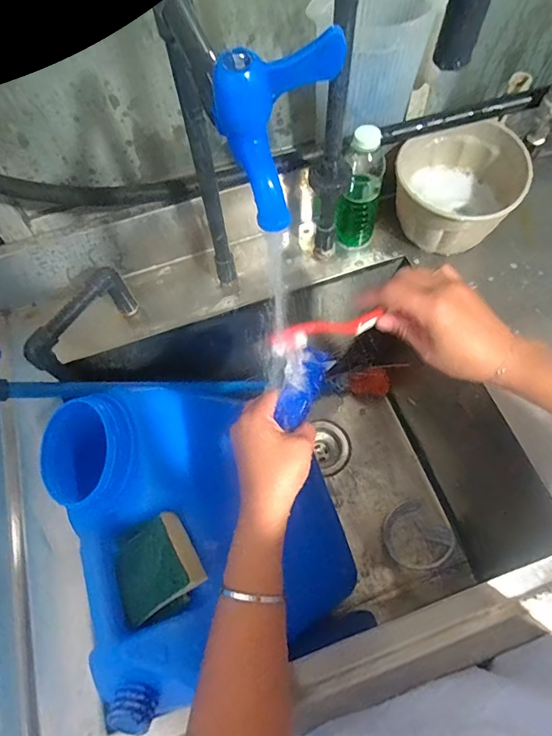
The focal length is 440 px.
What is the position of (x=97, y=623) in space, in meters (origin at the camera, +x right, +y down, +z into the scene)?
(-0.164, 0.236, 0.408)

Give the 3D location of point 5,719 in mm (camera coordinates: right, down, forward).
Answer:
(-266, 345, 435)

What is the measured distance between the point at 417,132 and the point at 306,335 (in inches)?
15.38

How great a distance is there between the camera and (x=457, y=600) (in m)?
0.481

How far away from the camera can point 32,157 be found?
61.9 cm

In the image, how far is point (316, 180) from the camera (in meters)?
0.536

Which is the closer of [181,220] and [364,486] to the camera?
[181,220]

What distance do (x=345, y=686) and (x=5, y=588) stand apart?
37.9cm

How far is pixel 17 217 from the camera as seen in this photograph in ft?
2.226

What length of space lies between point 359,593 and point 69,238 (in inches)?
28.79

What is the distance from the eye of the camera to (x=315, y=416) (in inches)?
37.60

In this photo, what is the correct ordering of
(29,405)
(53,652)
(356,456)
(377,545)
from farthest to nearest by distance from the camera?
(356,456) → (377,545) → (29,405) → (53,652)

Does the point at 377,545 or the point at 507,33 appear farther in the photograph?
the point at 377,545

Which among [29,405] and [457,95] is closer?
[29,405]

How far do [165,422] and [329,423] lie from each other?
1.690 feet

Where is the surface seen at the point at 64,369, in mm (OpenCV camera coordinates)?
(-280, 2, 587)

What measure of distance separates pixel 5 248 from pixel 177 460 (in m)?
0.365

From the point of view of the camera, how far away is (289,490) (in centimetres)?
36.4

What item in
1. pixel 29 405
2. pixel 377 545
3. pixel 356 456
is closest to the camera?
pixel 29 405

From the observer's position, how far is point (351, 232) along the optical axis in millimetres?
642

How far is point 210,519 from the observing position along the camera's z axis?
1.509 feet

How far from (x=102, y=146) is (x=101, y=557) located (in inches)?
21.70

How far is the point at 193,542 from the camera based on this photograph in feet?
1.456
